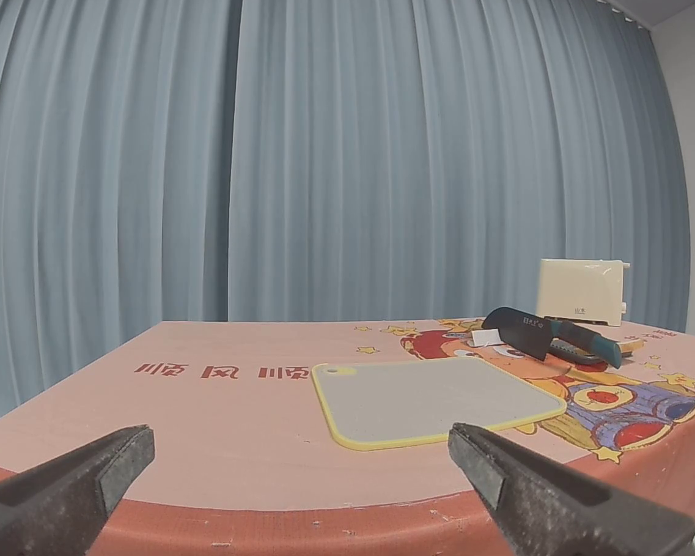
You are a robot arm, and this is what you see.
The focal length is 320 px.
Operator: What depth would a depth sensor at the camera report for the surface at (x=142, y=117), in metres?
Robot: 1.007 m
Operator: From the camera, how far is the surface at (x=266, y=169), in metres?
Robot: 1.138 m
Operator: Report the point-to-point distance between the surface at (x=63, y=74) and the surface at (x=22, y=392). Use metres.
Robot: 1.507 m
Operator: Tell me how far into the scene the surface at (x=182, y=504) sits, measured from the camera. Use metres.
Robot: 0.152 m
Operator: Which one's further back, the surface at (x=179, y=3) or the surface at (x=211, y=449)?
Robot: the surface at (x=179, y=3)
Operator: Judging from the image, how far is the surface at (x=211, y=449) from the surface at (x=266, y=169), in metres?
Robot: 1.092 m
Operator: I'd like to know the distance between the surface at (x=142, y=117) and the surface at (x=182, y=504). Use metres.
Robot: 1.360 m
